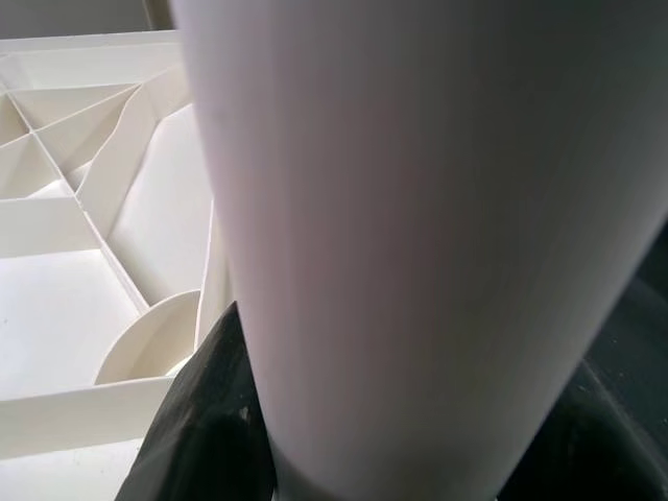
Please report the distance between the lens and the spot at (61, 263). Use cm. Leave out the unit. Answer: 22.8
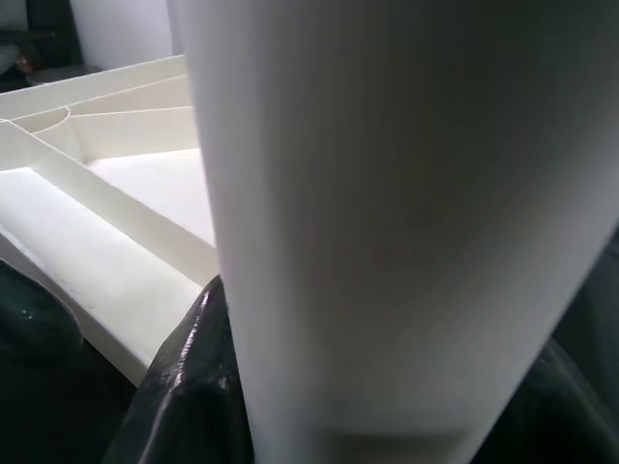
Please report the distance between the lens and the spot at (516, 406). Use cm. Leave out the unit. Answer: 6.0
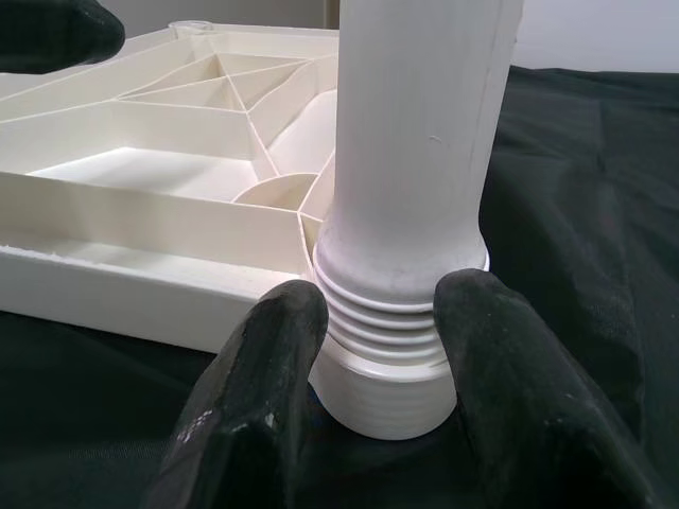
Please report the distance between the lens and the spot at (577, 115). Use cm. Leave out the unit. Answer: 43.5
